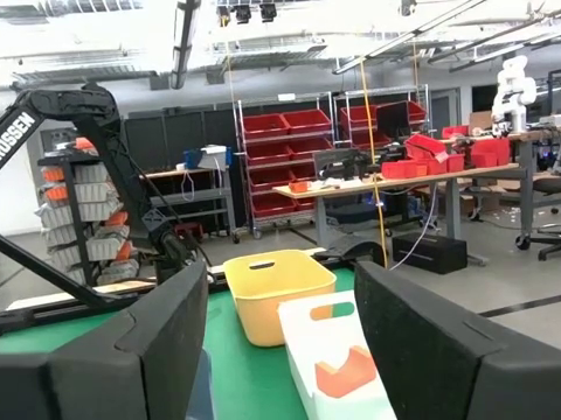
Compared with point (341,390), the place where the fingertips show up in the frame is higher.
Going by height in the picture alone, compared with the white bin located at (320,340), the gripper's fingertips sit higher.
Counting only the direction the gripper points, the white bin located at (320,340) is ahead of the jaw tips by 0.254 m.
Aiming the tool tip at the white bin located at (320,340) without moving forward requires 0.077 m right and 0.229 m down.
